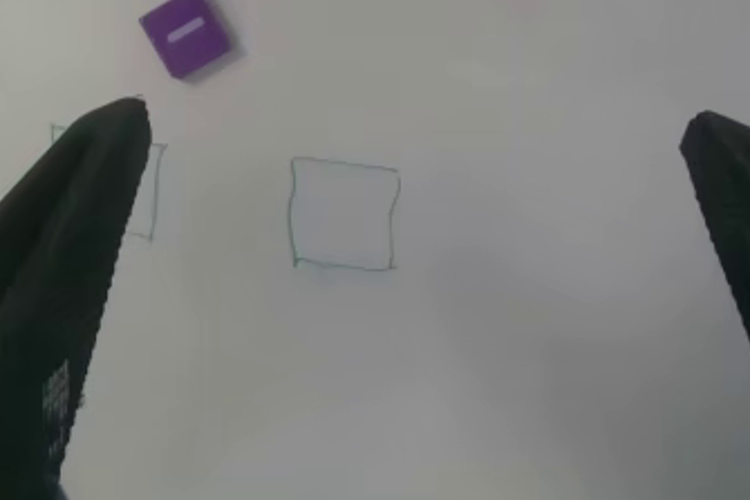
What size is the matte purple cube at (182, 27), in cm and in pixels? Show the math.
Actual size: about 3.1 cm
Opposite edges: (168, 3), (204, 65)
Size in the image = sqrt((204 - 168)^2 + (65 - 3)^2) = 72 px
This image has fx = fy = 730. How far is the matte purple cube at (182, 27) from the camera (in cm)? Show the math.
Depth = focal length * actual size / size in the image = 730 * 3.1 / 72 = 31.4 cm
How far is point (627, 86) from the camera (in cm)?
33.9
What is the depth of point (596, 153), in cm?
34.0
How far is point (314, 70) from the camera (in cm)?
33.4
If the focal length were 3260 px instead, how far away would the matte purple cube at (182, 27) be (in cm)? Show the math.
Depth = focal length * actual size / size in the image = 3260 * 3.1 / 72 = 140.4 cm
